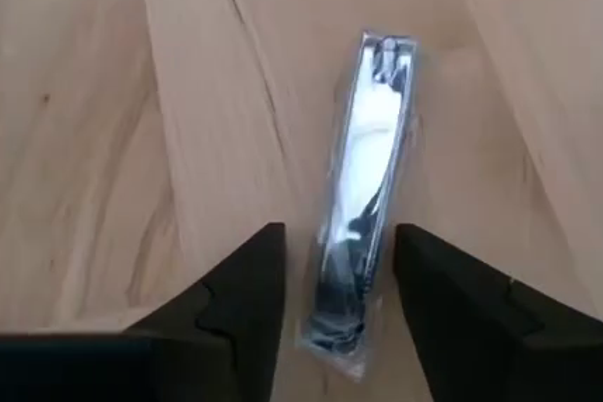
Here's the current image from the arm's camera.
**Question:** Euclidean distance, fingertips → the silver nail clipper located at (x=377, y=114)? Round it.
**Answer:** Approximately 3 centimetres

